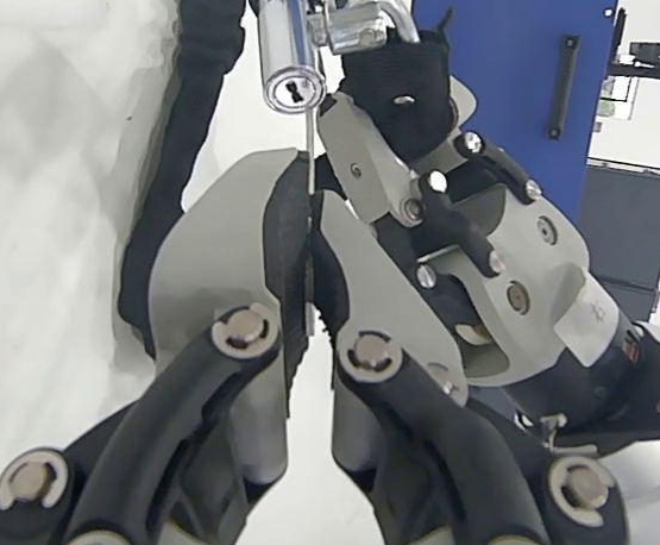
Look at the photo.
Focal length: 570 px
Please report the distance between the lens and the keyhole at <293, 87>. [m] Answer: ~0.158 metres.
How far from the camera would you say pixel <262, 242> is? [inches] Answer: ~4.3 inches.
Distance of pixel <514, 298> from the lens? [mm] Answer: ~205 millimetres.
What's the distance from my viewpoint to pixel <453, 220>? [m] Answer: ~0.194 metres.
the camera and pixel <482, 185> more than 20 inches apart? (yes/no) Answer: No.
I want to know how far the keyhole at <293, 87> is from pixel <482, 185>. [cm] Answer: ~9.8 centimetres.
